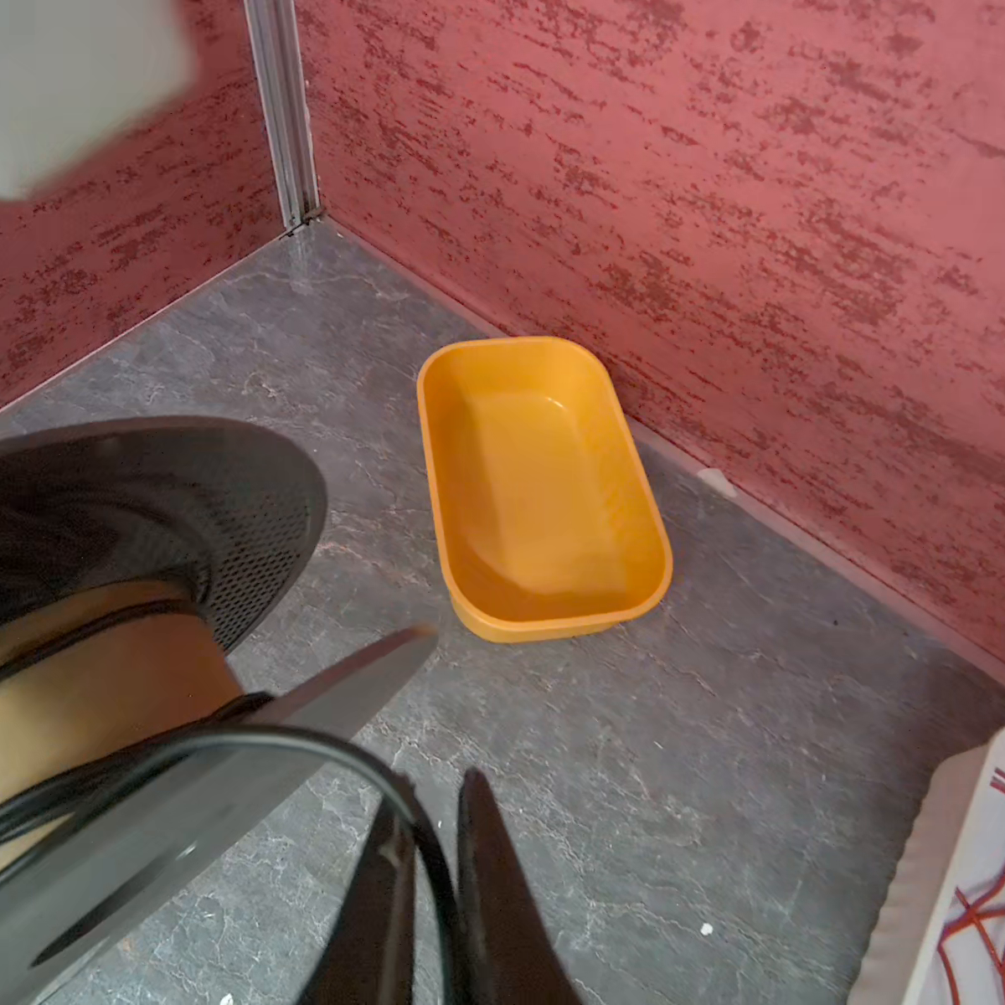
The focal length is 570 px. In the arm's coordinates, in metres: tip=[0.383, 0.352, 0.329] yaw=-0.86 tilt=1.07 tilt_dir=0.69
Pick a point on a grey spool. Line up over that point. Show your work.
Grey spool: pixel (206, 490)
Where the gripper would land: (405, 881)
Error right in the picture ≈ -0.057 m
Error up in the picture ≈ 0.074 m
Picture right, in the arm's axes = (cos(yaw), sin(yaw)) = (cos(-0.86), sin(-0.86)) = (0.652, -0.758)
Picture up, in the arm's axes = (-sin(yaw), cos(yaw)) = (0.758, 0.652)
Move = error right · picture right + error up · picture up = -0.057 · (0.652, -0.758) + 0.074 · (0.758, 0.652) = (0.019, 0.091) m
Goal = tip + move = (0.383, 0.352) + (0.019, 0.091) = (0.402, 0.443) m
Length of the move = √(0.019² + 0.091²) = 0.093 m
Lined up before moving (within 0.02 m)? 0.093 ≥ 0.02, so no
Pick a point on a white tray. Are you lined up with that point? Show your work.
White tray: pixel (971, 825)
Where the gripper would land: (405, 881)
Error right in the picture ≈ 0.319 m
Error up in the picture ≈ 0.020 m
Picture right, in the arm's axes = (cos(yaw), sin(yaw)) = (cos(-0.86), sin(-0.86)) = (0.652, -0.758)
Picture up, in the arm's axes = (-sin(yaw), cos(yaw)) = (0.758, 0.652)
Move = error right · picture right + error up · picture up = 0.319 · (0.652, -0.758) + 0.020 · (0.758, 0.652) = (0.223, -0.229) m
Goal = tip + move = (0.383, 0.352) + (0.223, -0.229) = (0.606, 0.123) m
Length of the move = √(0.223² + (-0.229)²) = 0.320 m
Lined up (within 0.02 m)? 0.320 ≥ 0.02, so no
